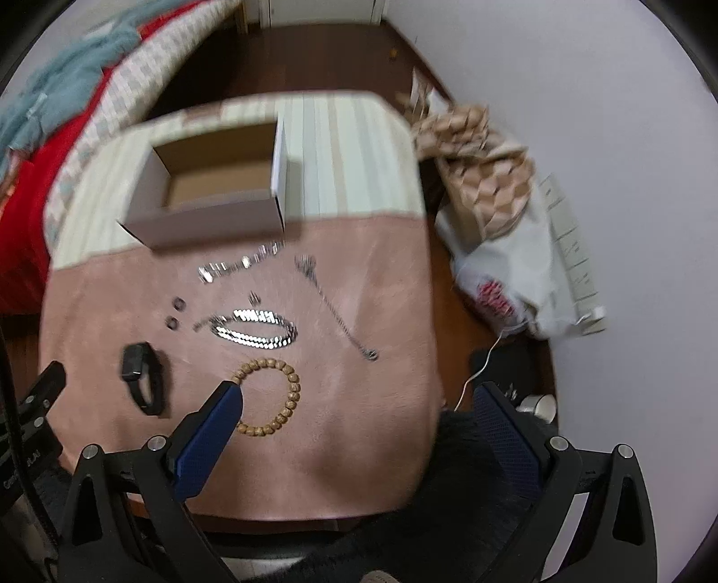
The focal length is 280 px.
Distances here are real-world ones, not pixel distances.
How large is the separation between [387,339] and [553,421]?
774mm

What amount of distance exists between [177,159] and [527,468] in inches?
16.98

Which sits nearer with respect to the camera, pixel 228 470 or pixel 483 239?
pixel 228 470

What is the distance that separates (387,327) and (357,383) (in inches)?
2.50

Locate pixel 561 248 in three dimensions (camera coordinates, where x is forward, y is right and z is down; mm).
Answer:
(598, 563, -155)

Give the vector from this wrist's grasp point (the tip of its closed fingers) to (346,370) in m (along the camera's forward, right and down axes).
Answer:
(0.133, -0.011, 0.026)

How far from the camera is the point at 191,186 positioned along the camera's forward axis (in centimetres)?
29.3

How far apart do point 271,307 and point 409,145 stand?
0.959ft

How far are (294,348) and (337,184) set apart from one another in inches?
7.80

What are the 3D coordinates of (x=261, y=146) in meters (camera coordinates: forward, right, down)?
(0.289, -0.119, -0.197)

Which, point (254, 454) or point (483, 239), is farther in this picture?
point (483, 239)

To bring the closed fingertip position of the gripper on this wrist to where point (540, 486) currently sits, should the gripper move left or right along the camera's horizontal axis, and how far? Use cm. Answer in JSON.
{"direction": "right", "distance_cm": 5.1}

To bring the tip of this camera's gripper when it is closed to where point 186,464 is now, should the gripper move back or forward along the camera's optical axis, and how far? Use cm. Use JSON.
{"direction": "back", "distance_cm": 7.0}

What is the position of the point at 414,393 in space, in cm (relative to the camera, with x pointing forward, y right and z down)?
(26.4, 5.8, 8.9)

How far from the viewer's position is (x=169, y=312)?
254 millimetres

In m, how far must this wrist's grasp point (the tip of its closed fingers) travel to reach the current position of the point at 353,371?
0.137

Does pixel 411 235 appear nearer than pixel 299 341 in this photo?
No

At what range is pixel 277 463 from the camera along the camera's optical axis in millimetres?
231

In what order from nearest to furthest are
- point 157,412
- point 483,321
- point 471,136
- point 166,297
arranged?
point 157,412, point 166,297, point 471,136, point 483,321

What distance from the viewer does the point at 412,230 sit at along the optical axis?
311 mm

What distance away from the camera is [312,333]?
0.878 ft

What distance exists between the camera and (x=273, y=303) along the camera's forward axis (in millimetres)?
271

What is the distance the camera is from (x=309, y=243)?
0.291m

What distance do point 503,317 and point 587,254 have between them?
29.1 centimetres

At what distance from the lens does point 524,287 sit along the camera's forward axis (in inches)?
22.66

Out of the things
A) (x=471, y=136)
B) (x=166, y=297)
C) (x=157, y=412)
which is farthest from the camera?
(x=471, y=136)

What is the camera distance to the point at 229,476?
0.722 feet
